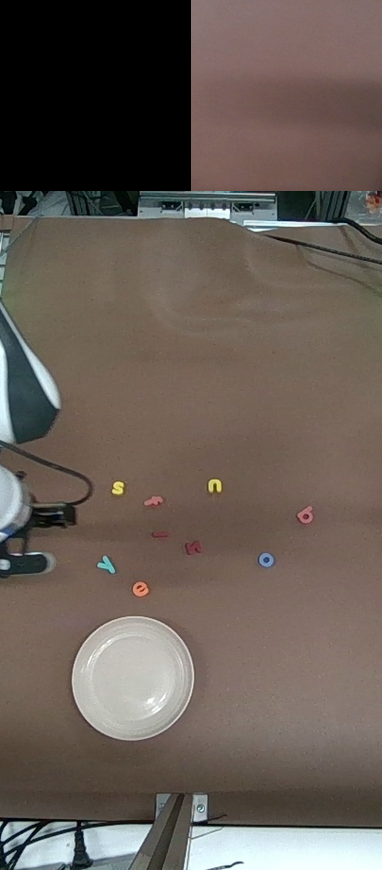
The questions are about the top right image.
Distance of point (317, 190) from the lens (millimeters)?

About 257 millimeters from the camera.

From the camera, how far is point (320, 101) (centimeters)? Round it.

Depth: 24 centimeters.

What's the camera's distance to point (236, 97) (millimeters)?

Looks like 241 millimeters.

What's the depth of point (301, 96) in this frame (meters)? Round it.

0.24 meters from the camera.

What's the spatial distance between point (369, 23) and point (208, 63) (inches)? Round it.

roughly 4 inches

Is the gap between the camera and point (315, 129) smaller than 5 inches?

nope

